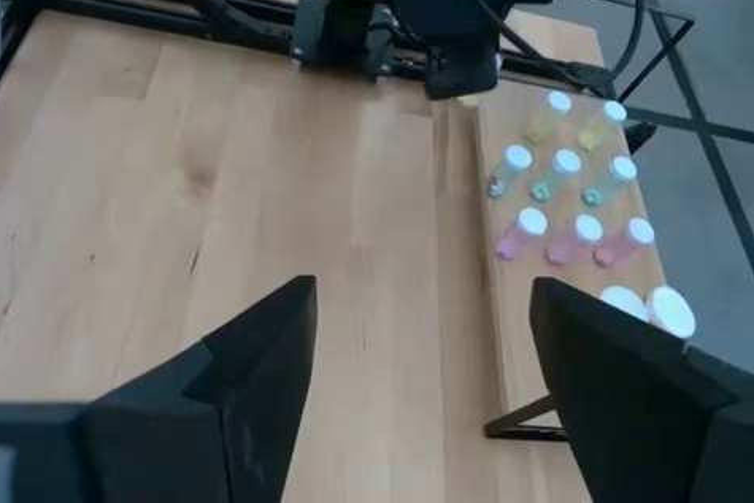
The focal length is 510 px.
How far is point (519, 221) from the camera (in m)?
0.454
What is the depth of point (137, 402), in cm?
5.9
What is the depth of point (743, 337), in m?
1.646
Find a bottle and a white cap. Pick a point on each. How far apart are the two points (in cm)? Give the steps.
Bottle: pixel (527, 227), depth ~ 45.1 cm
White cap: pixel (669, 307), depth ~ 43.4 cm
Gap across the image ~ 13.5 cm
Depth gap = 45.1 - 43.4 = 1.7 cm
Straight-line distance = sqrt(gap across the image**2 + depth gap**2) = sqrt(13.5**2 + 1.7**2) = 13.6 cm
